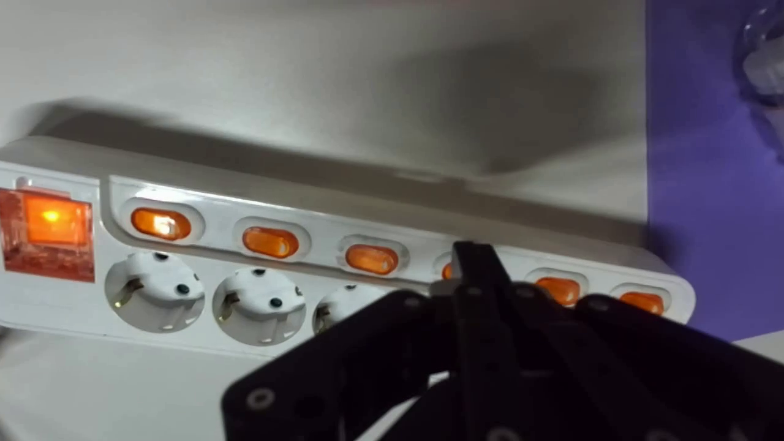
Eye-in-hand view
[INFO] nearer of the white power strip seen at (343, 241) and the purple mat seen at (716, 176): The white power strip.
